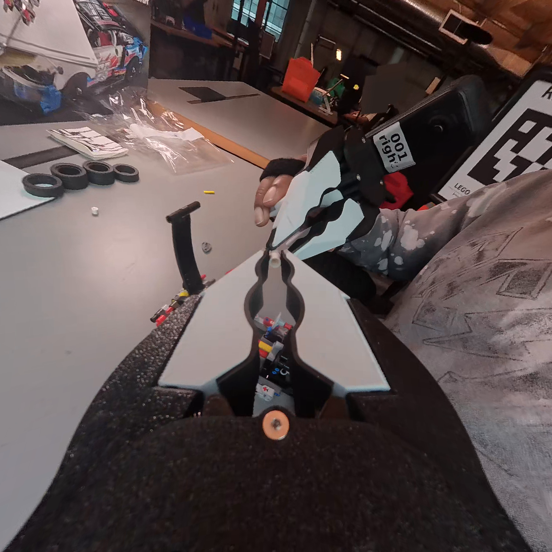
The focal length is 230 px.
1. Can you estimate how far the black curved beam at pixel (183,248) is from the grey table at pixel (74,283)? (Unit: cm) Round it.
About 15 centimeters
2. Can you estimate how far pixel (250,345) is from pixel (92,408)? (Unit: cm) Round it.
About 4 centimeters
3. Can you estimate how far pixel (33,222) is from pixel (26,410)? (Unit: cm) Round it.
About 24 centimeters
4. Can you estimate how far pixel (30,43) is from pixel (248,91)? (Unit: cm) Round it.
About 141 centimeters
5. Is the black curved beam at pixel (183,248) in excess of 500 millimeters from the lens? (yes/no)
No
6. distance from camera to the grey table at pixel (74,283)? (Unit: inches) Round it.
About 11 inches
